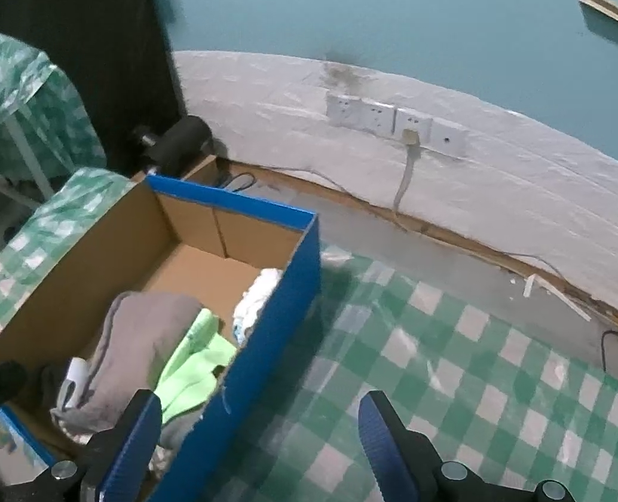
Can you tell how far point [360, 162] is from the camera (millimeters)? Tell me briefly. Roughly 955 millimeters.
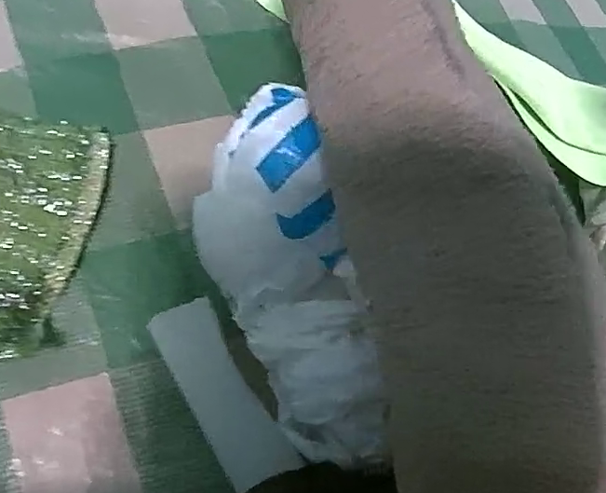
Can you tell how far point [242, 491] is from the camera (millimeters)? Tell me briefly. Roughly 135 millimeters.
